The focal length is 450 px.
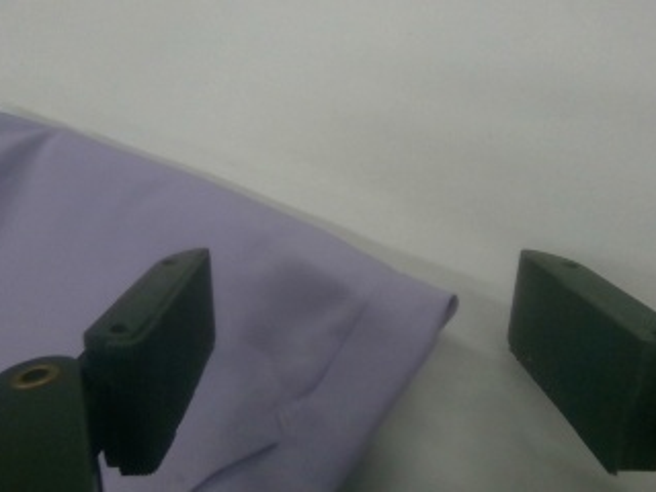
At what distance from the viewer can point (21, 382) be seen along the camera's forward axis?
0.061 metres

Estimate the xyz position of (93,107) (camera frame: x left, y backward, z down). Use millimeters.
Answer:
(98, -184, -58)

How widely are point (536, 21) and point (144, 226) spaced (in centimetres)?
14.8

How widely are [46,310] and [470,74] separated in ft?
0.522

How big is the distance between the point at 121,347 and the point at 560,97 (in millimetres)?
140

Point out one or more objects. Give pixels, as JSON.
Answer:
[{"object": "purple cloth", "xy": [93, 308]}]

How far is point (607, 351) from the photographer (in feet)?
0.223

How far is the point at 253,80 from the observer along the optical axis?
170mm

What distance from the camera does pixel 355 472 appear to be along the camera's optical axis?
0.351ft

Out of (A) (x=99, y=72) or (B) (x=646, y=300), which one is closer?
(B) (x=646, y=300)

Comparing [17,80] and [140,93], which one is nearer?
[140,93]

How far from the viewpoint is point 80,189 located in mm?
151

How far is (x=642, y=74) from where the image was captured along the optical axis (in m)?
0.136

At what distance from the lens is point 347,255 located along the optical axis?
10.9cm

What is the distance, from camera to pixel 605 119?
0.434 ft

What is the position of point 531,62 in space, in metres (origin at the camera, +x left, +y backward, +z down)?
(-0.067, -0.146, -0.060)

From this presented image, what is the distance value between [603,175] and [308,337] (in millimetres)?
94

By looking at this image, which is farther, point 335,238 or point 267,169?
point 267,169
